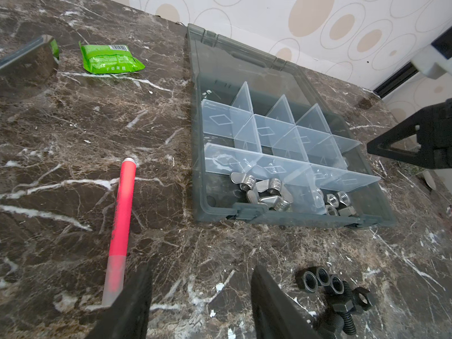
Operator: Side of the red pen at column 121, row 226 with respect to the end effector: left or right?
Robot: Left, as far as I can tell.
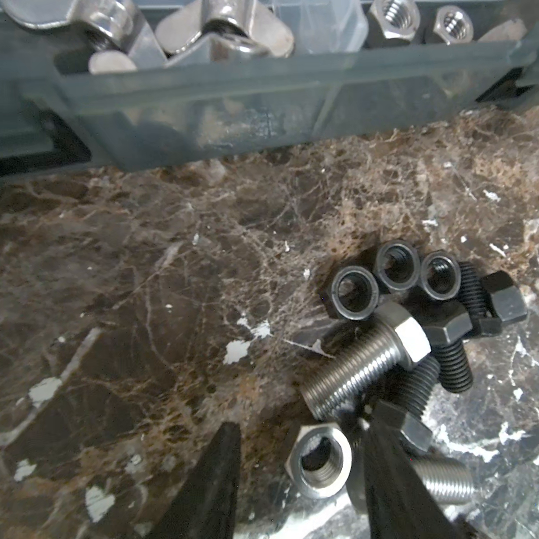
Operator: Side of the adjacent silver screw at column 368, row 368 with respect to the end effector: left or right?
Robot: Right, as far as I can tell.
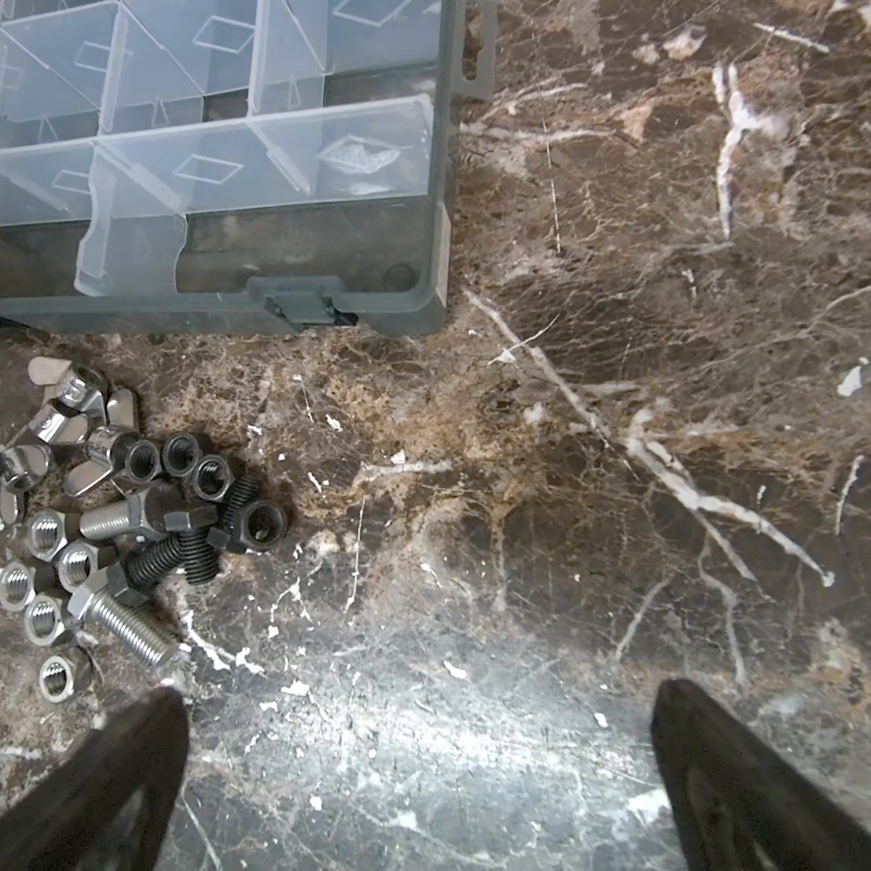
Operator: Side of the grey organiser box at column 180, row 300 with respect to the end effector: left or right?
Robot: Left, as far as I can tell.
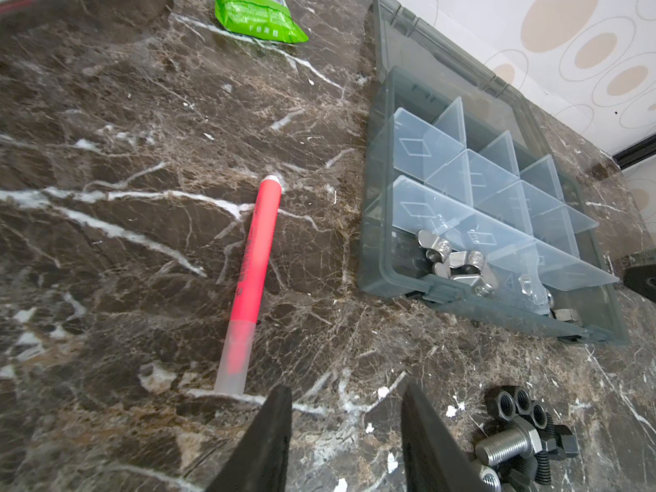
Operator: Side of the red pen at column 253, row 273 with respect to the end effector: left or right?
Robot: Left, as far as I can tell.
